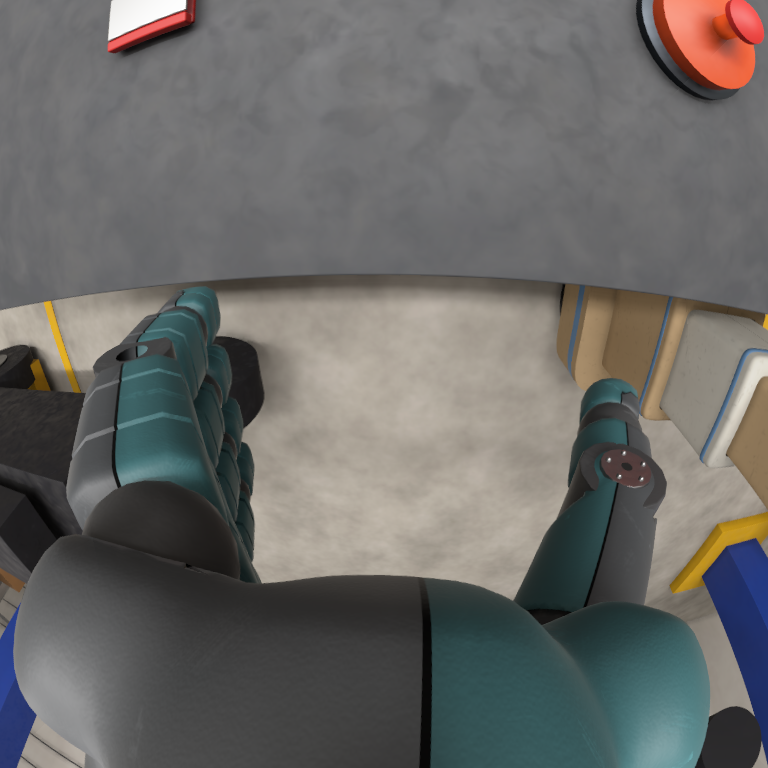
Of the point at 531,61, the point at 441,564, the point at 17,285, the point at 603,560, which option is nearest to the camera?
the point at 603,560

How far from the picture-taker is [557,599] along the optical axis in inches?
2.79

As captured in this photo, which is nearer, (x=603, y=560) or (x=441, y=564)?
(x=603, y=560)

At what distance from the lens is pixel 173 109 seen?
0.223m

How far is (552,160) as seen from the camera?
23.2 centimetres

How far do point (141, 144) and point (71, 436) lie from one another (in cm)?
80.3

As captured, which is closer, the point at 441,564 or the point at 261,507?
the point at 261,507

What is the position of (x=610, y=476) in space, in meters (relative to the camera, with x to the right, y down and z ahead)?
(0.068, 0.028, 0.100)

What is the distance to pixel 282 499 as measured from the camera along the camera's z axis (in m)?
1.682

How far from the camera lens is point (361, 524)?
68.05 inches

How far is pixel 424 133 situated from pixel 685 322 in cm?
75.7

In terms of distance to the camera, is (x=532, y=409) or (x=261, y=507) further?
(x=261, y=507)

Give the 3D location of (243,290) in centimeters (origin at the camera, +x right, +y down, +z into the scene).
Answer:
(-46.0, -30.6, 119.3)

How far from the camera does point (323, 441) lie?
148.6cm

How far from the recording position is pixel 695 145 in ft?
0.665

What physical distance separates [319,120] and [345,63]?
4.8 cm

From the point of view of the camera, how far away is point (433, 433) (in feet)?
4.692

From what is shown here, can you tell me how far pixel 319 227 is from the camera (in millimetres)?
272

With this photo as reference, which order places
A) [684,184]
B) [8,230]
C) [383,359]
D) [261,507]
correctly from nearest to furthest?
[684,184] < [8,230] < [383,359] < [261,507]

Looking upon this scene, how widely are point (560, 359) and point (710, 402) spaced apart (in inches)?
25.05

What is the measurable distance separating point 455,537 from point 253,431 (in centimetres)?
105.1

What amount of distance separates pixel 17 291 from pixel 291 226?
367 mm

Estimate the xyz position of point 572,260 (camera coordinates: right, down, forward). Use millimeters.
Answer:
(147, -96, 269)
